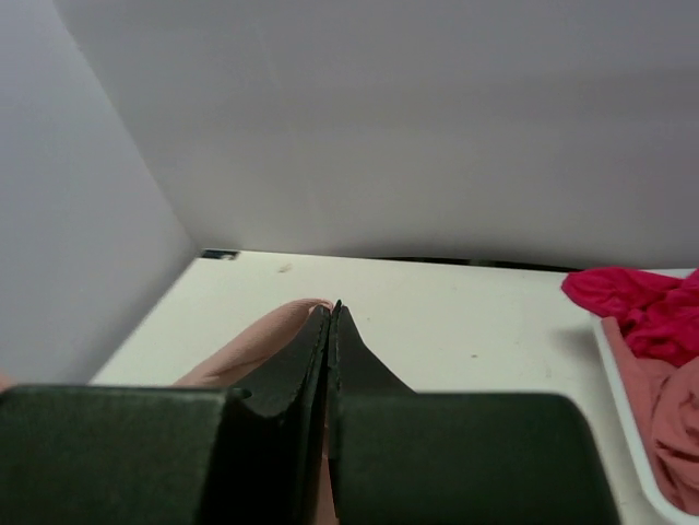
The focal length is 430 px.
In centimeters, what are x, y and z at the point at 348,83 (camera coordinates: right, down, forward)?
(-0.2, -31.2, 71.8)

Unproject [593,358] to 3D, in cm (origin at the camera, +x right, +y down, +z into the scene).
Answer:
(37.1, 13.5, 64.5)

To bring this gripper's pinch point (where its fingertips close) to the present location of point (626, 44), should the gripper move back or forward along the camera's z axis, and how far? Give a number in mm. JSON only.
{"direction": "forward", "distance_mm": 388}

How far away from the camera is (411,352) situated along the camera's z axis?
28.50 inches

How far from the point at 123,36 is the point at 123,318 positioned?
1.883 ft

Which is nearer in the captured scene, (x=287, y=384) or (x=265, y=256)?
(x=287, y=384)

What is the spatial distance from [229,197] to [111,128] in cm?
27.5

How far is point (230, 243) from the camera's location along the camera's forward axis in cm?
108.3

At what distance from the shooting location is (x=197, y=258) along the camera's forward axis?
1.083 m

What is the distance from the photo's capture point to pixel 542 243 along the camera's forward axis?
79.5 centimetres

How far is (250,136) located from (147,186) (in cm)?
31.1

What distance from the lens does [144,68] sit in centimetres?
81.1

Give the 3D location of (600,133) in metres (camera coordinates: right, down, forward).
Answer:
(0.368, -0.198, 0.622)

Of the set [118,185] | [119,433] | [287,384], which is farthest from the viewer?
[118,185]

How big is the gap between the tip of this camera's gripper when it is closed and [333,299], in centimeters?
71.6

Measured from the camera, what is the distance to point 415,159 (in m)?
0.774

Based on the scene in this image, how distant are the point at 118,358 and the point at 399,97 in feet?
2.431

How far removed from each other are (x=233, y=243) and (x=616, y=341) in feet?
2.788

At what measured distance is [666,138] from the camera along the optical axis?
0.588 m

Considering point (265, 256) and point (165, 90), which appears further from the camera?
point (265, 256)

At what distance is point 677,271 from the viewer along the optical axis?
60.6cm

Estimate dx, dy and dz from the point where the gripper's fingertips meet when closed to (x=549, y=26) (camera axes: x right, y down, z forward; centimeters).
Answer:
(27.2, -33.7, 41.1)

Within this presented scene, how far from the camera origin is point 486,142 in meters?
0.703

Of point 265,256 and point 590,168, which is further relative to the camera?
point 265,256

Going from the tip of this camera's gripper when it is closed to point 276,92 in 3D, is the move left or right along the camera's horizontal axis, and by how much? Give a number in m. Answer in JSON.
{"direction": "left", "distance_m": 0.126}

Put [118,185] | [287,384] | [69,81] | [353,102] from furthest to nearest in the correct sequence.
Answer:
[118,185], [69,81], [353,102], [287,384]

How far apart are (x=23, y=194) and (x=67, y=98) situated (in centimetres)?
20.2
